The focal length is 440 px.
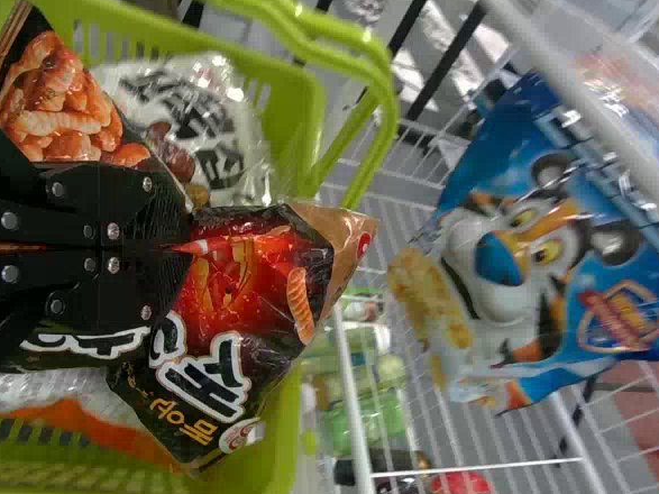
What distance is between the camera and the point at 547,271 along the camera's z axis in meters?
0.35

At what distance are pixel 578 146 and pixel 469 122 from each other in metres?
2.46

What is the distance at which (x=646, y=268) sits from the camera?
1.007ft

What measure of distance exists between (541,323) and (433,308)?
0.10 metres

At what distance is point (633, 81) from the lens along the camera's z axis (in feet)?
1.30

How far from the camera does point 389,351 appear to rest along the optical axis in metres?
0.69

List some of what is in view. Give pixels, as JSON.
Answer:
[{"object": "black snack bag", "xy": [249, 275]}, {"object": "white bag", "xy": [193, 113]}, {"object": "green basket", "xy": [278, 473]}, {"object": "orange-and-white bag", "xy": [81, 410]}]

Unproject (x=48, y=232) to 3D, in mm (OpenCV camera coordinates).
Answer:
(-67, -3, 106)

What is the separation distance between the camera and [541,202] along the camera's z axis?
1.218 feet

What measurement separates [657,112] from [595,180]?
3.54 inches

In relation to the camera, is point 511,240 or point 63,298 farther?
point 511,240

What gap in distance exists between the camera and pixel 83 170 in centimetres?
11.9

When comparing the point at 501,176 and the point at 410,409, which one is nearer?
the point at 501,176

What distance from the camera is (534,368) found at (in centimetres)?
35.5

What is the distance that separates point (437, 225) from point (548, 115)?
0.14m

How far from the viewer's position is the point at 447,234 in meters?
0.43

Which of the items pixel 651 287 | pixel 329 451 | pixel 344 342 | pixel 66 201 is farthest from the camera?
pixel 329 451

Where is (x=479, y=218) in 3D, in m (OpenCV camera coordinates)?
(0.140, -0.027, 0.407)
